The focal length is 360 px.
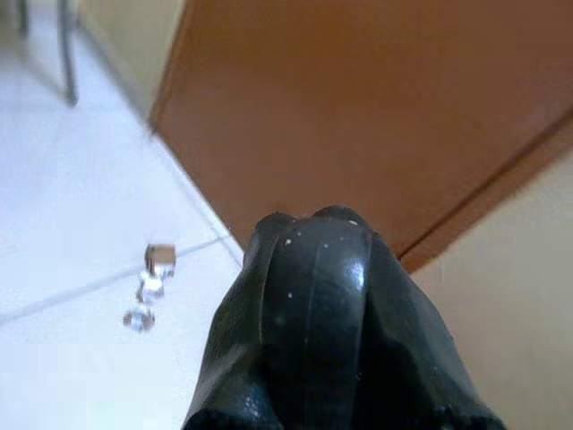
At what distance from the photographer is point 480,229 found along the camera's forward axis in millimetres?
574

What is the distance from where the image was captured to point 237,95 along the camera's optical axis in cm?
84.8

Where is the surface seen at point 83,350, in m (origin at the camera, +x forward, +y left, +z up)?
(0.644, 0.365, -0.256)

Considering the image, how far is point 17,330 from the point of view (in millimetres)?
627

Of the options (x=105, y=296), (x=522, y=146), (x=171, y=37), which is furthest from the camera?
(x=171, y=37)

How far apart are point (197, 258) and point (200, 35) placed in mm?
538

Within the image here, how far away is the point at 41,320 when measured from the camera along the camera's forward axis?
2.143 feet

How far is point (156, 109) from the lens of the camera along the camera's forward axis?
1048 mm

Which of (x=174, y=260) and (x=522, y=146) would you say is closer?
(x=522, y=146)

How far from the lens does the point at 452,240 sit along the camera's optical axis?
0.595 m

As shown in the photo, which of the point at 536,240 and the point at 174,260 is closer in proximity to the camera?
the point at 536,240

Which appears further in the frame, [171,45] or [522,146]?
[171,45]

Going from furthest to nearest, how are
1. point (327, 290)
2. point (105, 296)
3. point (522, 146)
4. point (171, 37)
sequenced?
point (171, 37) > point (105, 296) > point (522, 146) > point (327, 290)

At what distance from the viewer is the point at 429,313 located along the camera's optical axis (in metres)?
0.062

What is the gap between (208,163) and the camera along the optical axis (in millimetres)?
965

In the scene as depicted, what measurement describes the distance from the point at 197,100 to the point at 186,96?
46mm

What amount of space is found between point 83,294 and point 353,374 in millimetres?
786

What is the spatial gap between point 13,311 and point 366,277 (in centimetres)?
79.1

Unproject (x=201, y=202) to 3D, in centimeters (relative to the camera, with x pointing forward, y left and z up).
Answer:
(96.3, 22.7, 1.7)

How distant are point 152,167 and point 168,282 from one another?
0.341 m

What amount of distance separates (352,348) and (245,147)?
32.85 inches

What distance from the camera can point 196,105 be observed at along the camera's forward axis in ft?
3.071

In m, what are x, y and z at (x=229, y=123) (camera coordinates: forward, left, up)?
(0.880, 0.139, 0.208)
